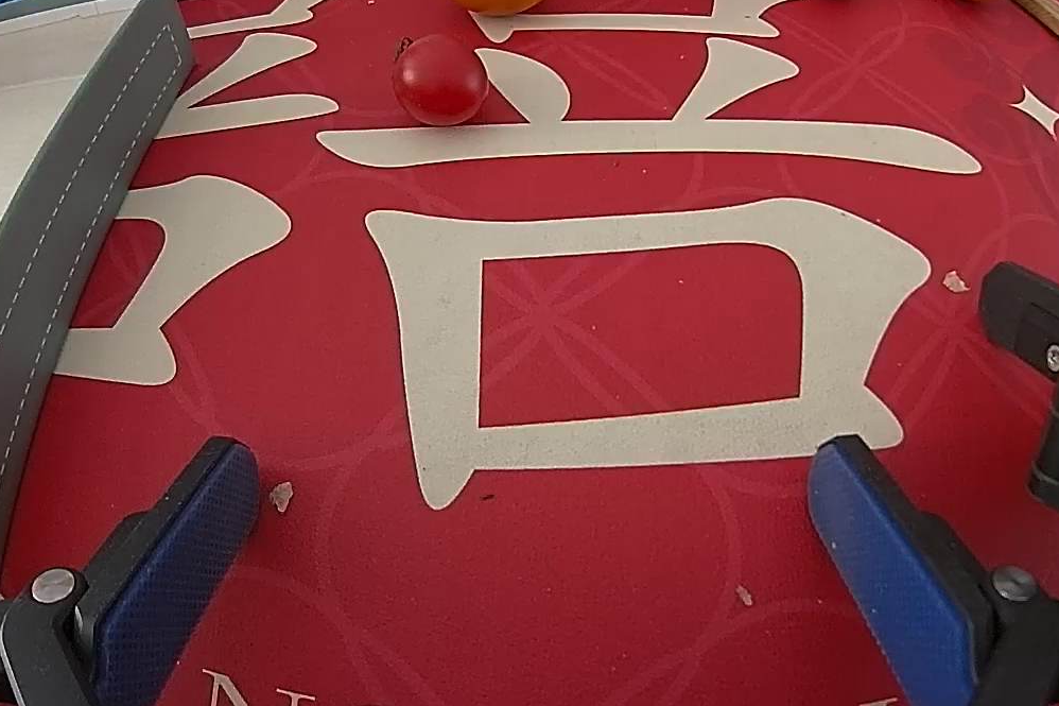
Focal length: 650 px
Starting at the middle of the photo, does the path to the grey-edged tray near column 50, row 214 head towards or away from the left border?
towards
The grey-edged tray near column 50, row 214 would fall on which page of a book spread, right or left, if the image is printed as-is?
left
